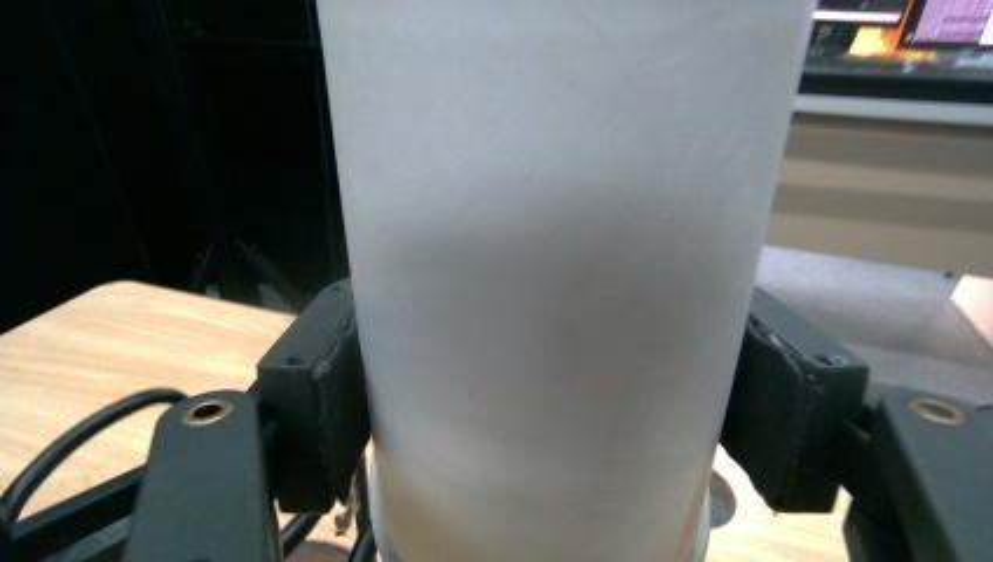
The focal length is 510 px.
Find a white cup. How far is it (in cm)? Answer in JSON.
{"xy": [551, 258], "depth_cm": 5.2}
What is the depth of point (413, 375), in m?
0.07
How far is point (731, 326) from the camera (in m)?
0.07
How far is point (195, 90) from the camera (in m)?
1.16
